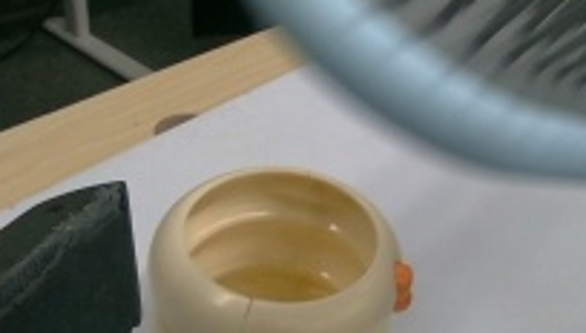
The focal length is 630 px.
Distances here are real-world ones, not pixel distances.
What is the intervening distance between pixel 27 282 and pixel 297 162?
387mm

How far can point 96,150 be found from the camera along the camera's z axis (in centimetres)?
47.9

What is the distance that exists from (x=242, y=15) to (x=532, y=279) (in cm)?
140.8

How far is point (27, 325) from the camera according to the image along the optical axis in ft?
0.224

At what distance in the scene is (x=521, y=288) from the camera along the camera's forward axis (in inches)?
14.65

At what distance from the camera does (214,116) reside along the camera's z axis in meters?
0.490

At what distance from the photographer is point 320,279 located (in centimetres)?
29.9

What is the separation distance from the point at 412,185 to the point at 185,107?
0.667ft

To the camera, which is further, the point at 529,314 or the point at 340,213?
the point at 529,314

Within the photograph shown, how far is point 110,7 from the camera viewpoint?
6.885 feet

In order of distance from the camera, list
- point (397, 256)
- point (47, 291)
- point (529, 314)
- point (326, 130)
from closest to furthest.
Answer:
point (47, 291) → point (397, 256) → point (529, 314) → point (326, 130)

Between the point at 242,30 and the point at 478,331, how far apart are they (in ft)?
4.757

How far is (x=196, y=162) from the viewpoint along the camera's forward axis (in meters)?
0.443

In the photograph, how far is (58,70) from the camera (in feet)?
5.832

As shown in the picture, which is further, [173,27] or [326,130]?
[173,27]

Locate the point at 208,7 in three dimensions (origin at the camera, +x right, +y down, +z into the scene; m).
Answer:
(-0.215, -0.418, 1.679)

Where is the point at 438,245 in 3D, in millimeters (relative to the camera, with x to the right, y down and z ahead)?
(95, 51, 397)

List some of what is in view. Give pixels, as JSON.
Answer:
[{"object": "pale blue plastic hairbrush", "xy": [466, 21]}]
